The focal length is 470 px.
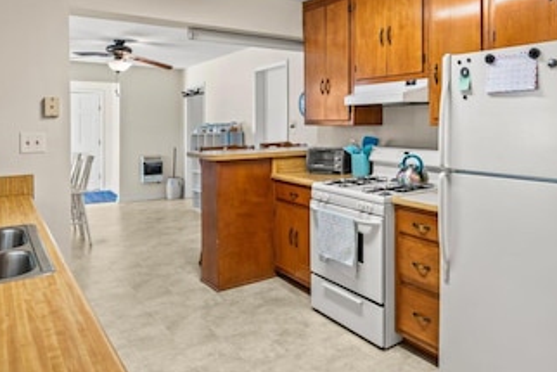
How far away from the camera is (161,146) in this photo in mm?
8887

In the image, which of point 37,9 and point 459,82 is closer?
point 459,82

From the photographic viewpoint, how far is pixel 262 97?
255 inches

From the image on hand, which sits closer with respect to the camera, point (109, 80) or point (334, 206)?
point (334, 206)

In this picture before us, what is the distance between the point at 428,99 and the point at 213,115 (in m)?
5.40

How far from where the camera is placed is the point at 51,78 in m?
3.26

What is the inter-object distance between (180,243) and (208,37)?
2474 millimetres

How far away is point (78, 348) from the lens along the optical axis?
1.07m

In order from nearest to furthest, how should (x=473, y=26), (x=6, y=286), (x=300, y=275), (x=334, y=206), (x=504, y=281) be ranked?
(x=6, y=286)
(x=504, y=281)
(x=473, y=26)
(x=334, y=206)
(x=300, y=275)

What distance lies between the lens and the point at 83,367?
0.99m

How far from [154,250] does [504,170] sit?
411cm

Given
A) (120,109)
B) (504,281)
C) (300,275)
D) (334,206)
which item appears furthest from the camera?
(120,109)

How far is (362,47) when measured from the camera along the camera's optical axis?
11.4 ft

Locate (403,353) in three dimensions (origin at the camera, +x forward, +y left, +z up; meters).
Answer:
(2.74, -0.73, -0.95)

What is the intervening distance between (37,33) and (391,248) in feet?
8.35

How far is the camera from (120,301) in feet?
12.5

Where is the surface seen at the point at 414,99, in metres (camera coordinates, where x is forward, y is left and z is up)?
(2.99, -0.91, 0.58)

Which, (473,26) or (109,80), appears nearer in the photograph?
(473,26)

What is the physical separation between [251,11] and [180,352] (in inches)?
100

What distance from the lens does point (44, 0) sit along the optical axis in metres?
3.18

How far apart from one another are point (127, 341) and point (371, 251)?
60.6 inches

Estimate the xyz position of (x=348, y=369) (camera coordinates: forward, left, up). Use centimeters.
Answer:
(262, -40, -96)

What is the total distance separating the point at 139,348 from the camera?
305cm
